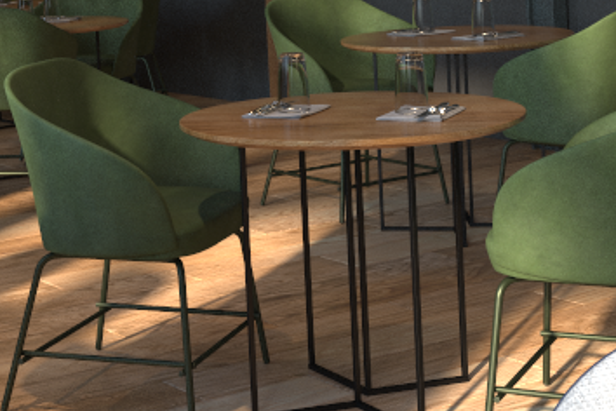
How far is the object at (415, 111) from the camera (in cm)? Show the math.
Edge pixels: (377, 117), (463, 111)
Physical span ≈ 19.8 cm
Span in the image = √((463 − 377)² + (117 − 111)²) = 86 px
Focal length ≈ 1540 px
Depth = focal length × physical span / span in the image = 1540 × 19.8 / 86 = 354.6 cm
